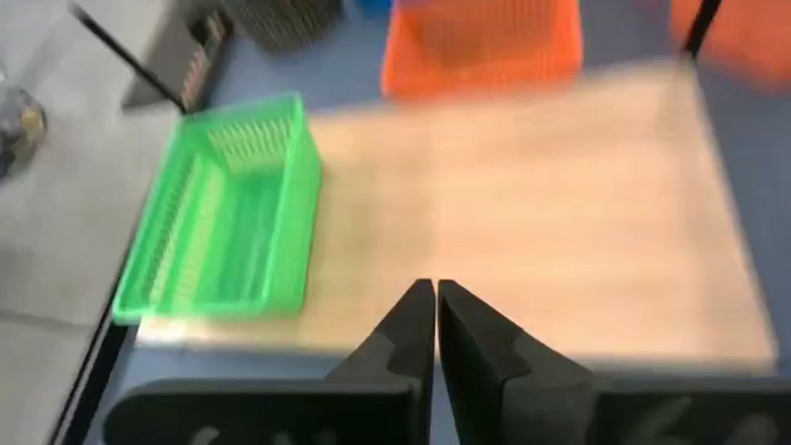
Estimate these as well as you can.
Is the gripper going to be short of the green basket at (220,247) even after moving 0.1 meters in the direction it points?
yes
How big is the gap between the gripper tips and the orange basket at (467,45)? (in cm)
33.7 centimeters
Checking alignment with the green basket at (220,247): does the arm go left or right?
left
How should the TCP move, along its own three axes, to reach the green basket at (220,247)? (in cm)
left 15.9 centimeters, down 7.4 centimeters and forward 20.8 centimeters
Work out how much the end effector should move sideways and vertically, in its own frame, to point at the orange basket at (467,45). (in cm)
right 5.4 centimeters and up 8.8 centimeters
